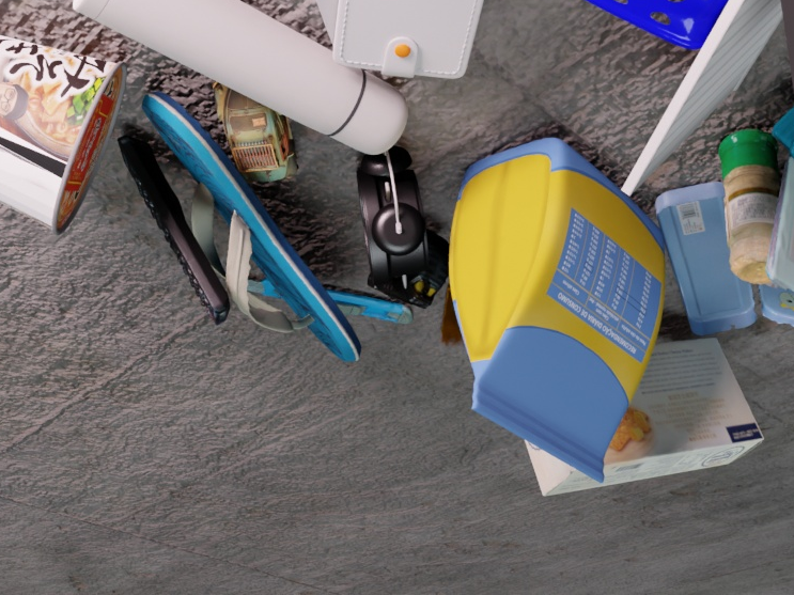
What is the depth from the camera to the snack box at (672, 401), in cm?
85.6
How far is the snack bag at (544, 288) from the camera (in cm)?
71.8
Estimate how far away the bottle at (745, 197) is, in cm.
69.0
